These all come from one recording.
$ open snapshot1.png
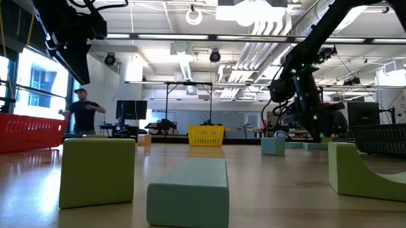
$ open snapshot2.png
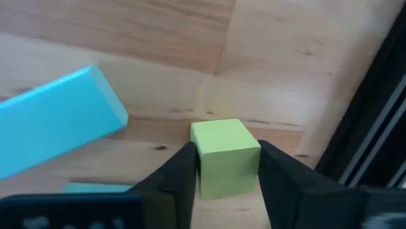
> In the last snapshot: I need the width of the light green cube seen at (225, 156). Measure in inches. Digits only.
1.1
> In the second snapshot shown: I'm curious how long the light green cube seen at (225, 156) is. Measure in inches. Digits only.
1.6
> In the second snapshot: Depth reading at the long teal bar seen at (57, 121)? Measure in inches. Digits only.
3.4
